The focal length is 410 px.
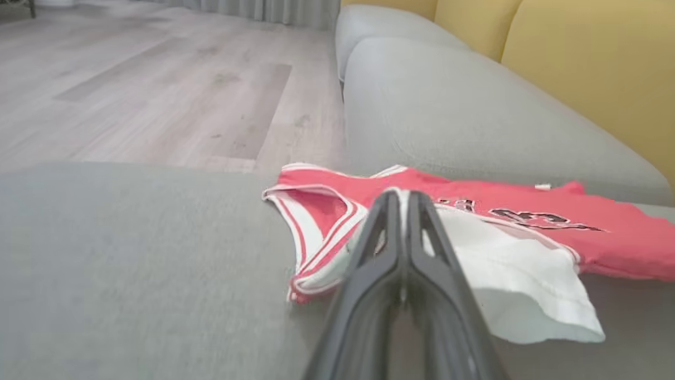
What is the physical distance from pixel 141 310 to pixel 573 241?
29.5 cm

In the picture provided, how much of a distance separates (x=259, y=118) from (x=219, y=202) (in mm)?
1229

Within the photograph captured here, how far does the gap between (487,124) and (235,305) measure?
0.589m

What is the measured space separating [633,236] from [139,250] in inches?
14.58

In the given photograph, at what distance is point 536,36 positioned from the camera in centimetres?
128.6

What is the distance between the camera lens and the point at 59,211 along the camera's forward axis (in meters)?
0.357

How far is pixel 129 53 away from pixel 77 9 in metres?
1.125

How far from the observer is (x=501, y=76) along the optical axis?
1.099 m

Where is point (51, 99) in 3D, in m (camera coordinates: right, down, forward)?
(-0.958, -0.307, 1.487)

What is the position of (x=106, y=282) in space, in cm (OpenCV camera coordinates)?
(-14.6, 5.9, 28.4)

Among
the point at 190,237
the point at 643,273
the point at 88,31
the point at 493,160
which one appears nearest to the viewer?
the point at 643,273

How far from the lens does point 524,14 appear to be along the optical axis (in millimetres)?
1391

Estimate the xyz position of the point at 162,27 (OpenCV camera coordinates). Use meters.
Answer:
(-1.104, -1.035, 2.699)

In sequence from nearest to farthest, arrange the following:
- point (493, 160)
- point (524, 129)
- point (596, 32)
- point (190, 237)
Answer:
point (190, 237) < point (493, 160) < point (524, 129) < point (596, 32)

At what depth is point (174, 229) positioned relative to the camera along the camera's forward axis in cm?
33.8

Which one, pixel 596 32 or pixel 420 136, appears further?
pixel 596 32

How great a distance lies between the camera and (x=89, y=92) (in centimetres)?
158.4

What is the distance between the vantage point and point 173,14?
10.362ft

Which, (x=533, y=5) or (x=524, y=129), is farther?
(x=533, y=5)

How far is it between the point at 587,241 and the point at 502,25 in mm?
1554

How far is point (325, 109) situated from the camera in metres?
1.735

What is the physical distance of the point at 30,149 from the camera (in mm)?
1185

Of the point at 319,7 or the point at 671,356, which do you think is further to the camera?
the point at 319,7
